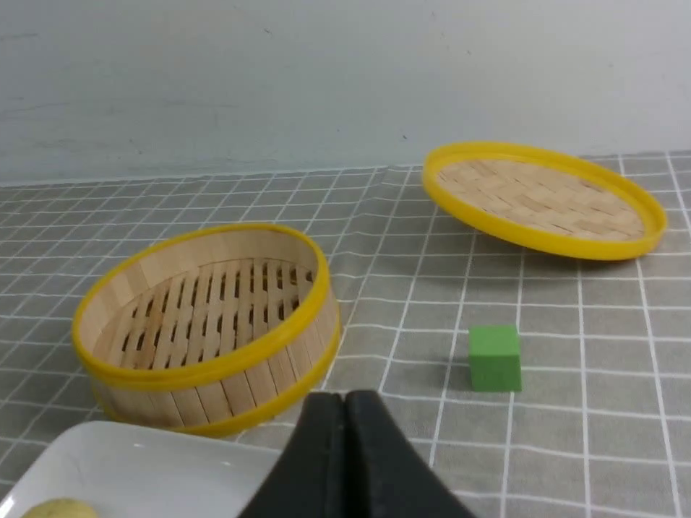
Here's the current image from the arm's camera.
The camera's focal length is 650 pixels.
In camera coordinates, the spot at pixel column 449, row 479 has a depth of 0.435 meters.
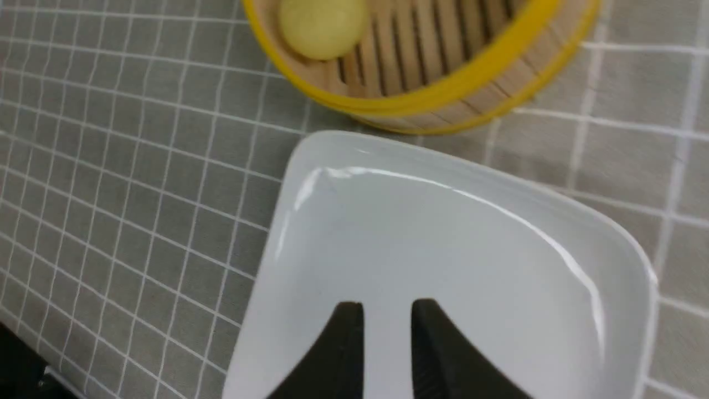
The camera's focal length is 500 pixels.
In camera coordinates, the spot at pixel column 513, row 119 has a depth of 0.309 meters.
